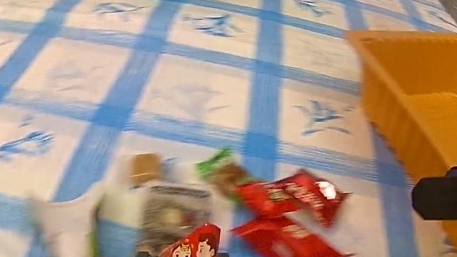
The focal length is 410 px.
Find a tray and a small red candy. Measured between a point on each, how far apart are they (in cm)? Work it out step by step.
Tray: pixel (441, 100), depth: about 39.0 cm
Small red candy: pixel (260, 197), depth: about 26.1 cm
Offset in the image plane: about 25.4 cm
Depth offset = 39.0 - 26.1 = 12.9 cm
Straight-line distance = sqrt(offset in the image plane^2 + depth offset^2) = sqrt(25.4^2 + 12.9^2) = 28.5 cm
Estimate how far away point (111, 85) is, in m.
0.357
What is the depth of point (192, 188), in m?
0.264
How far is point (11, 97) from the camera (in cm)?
33.7
